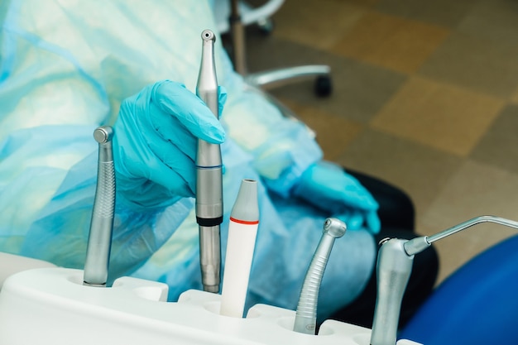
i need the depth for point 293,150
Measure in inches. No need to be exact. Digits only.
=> 45
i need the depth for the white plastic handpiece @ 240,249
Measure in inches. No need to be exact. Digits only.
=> 27
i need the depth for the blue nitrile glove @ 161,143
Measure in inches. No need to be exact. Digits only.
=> 32
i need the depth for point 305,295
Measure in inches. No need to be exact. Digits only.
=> 28
